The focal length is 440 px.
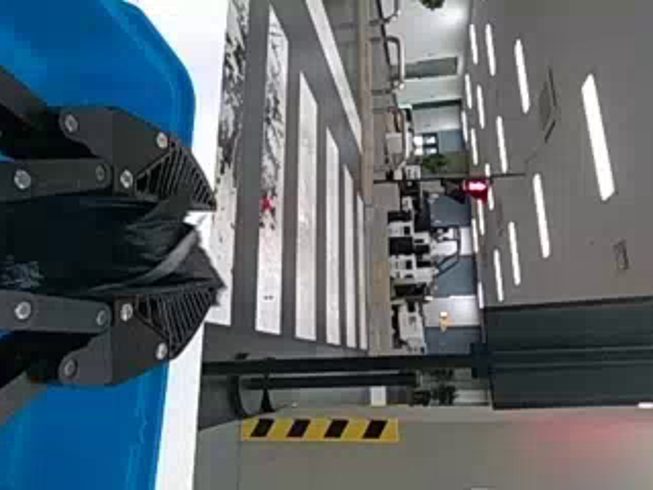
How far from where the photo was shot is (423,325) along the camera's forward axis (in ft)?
29.52

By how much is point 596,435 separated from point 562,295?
3883 mm

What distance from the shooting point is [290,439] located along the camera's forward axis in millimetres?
2178

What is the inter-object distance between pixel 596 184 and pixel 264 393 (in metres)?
3.73

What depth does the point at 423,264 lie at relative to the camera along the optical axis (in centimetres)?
893.7

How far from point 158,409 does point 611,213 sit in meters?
4.55

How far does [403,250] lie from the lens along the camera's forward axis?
28.826 feet

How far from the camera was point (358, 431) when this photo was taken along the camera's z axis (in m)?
2.11

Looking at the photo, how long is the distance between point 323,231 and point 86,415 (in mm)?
3916

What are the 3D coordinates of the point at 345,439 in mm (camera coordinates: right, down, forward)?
(96, 933, 2116)

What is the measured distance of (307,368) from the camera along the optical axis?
149.4 centimetres

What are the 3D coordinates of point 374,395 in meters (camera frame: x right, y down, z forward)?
(0.704, 2.175, 6.395)

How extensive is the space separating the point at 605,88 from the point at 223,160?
11.858 feet

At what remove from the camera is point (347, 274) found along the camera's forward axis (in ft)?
16.69

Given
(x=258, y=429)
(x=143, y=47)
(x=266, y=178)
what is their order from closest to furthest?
(x=143, y=47), (x=258, y=429), (x=266, y=178)

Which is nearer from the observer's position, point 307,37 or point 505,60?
point 307,37

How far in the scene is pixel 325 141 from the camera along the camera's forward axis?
14.670 feet

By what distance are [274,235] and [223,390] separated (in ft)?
3.61

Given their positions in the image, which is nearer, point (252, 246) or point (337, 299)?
point (252, 246)

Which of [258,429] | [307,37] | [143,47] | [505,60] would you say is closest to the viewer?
[143,47]

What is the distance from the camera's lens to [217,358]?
2.08 metres

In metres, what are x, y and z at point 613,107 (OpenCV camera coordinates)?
(2.553, -1.230, 3.748)

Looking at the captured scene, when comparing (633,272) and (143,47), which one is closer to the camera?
(143,47)
